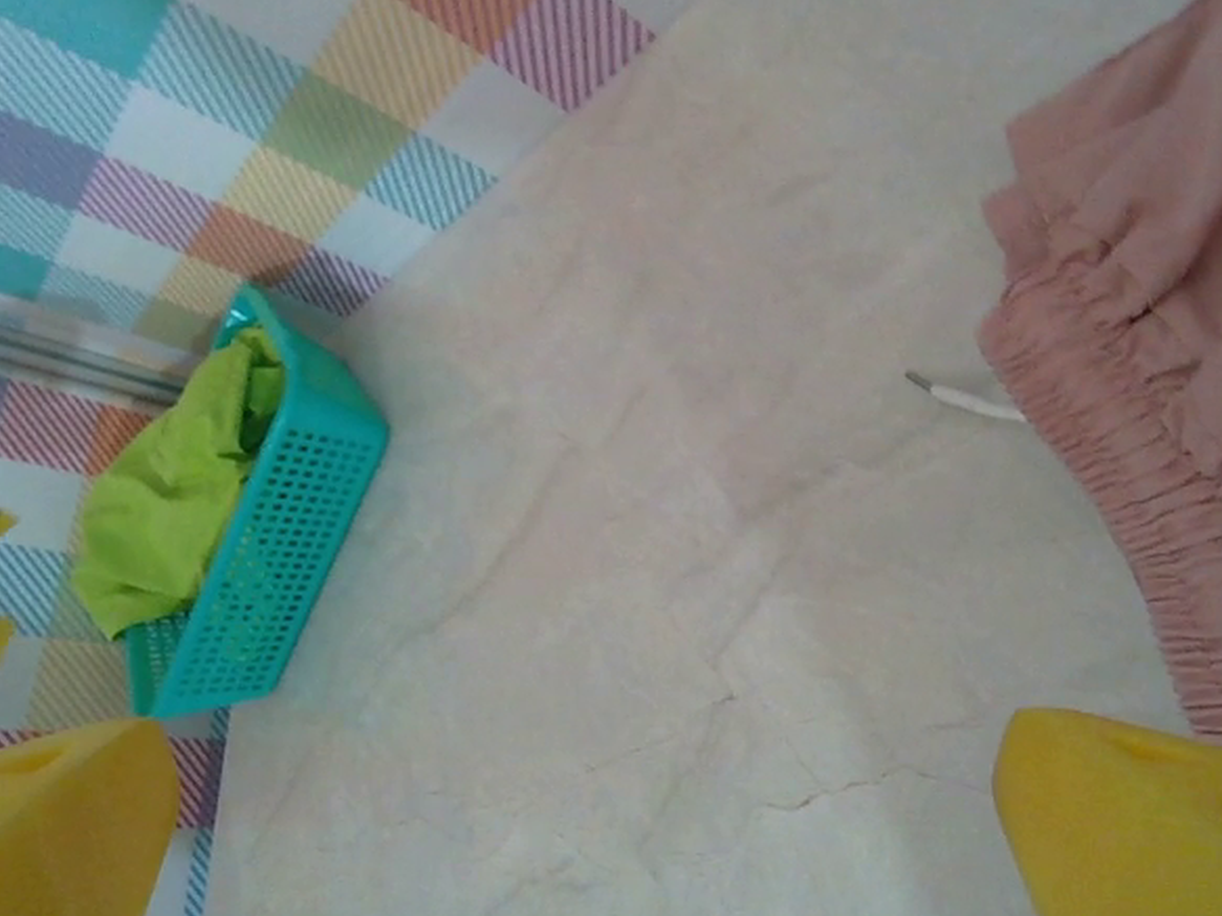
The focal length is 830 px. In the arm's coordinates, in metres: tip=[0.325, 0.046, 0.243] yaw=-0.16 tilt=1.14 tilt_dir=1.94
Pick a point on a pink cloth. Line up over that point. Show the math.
Pink cloth: pixel (1116, 338)
Going straight down, the gripper lands at: (1181, 799)
Gap right in the image ~ 0.035 m, ignoring height (the point only appears left of the landing spot because of the viewpoint)
Gap up in the image ~ 0.106 m
Image right, in the arm's axes = (cos(yaw), sin(yaw)) = (cos(-0.16), sin(-0.16)) = (0.987, -0.159)
Image up, in the arm's axes = (-sin(yaw), cos(yaw)) = (0.159, 0.987)
Move = gap right * image right + gap up * image up = 0.035 * (0.987, -0.159) + 0.106 * (0.159, 0.987) = (0.051, 0.099) m
Target = tip + move = (0.325, 0.046) + (0.051, 0.099) = (0.376, 0.145) m
Distance to move = sqrt(0.051**2 + 0.099**2) = 0.111 m
Already lined up (within 0.02 m)? 0.111 >= 0.02, so no
